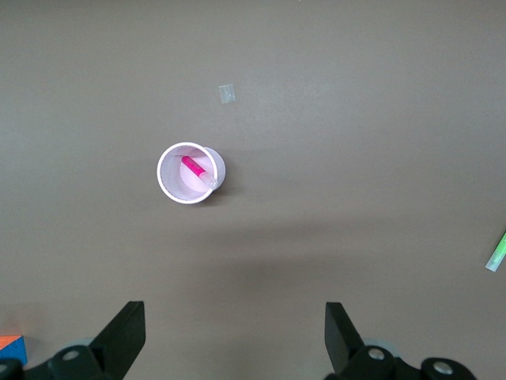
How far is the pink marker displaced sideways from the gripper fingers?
8.9 centimeters to the left.
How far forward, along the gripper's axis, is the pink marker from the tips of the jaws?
33.7 centimeters.
